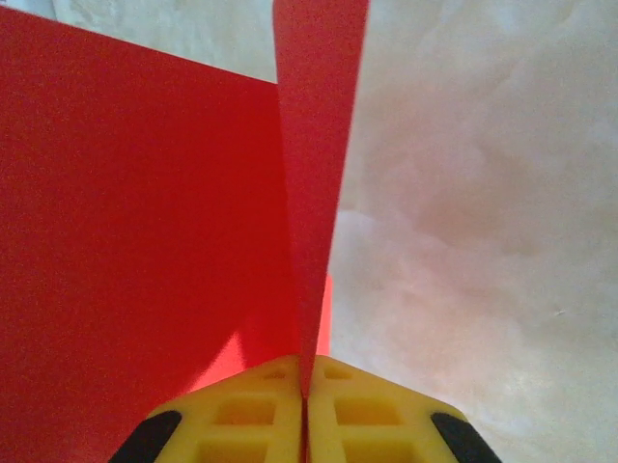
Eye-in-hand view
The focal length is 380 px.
I'd like the distance from the camera to the point at (188, 18). In mm, please.
191 millimetres
Which is at less depth: the point at (537, 446) or the point at (420, 346)?
the point at (537, 446)
Looking at this photo, what's the depth of the point at (390, 226), in mm?
123 millimetres
Is the point at (350, 193) nearer than 74 millimetres to the camera or not? (Y/N)
N
